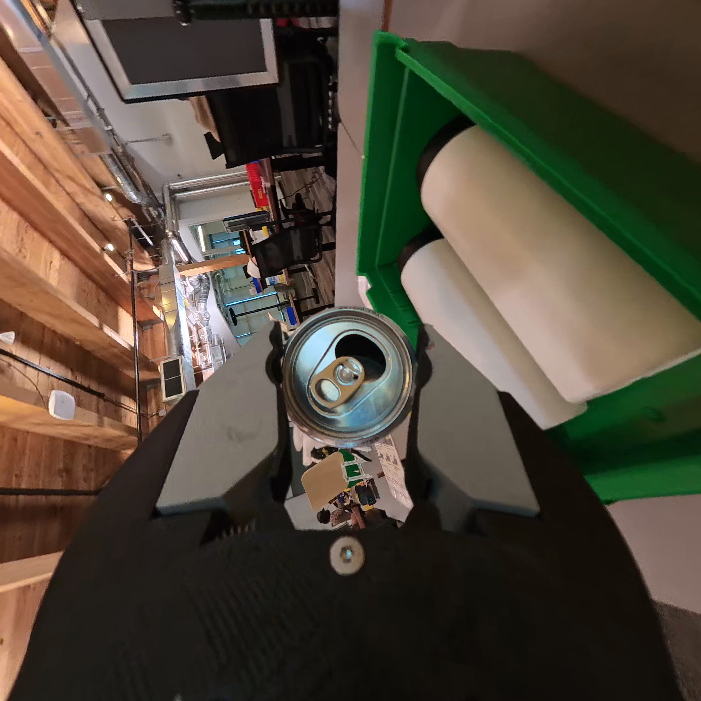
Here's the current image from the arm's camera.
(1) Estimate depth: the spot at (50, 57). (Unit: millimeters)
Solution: 3405 mm.
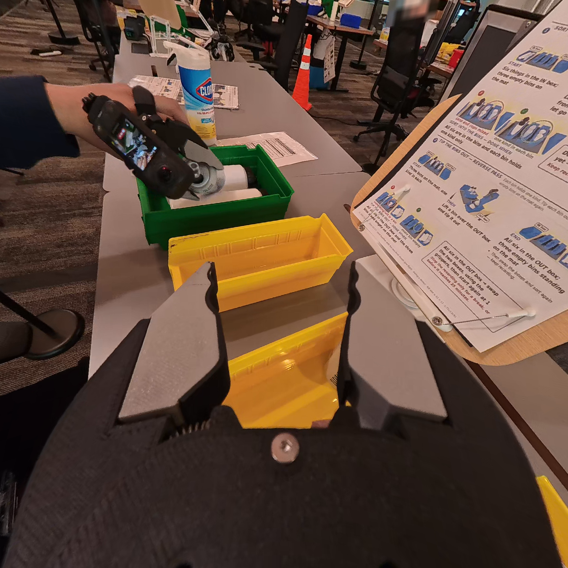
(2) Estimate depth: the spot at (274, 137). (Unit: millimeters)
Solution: 862 mm.
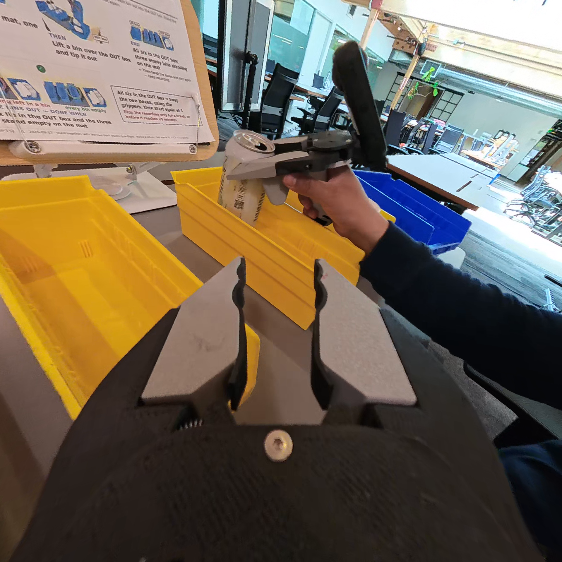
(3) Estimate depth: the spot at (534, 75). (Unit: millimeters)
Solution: 4835 mm.
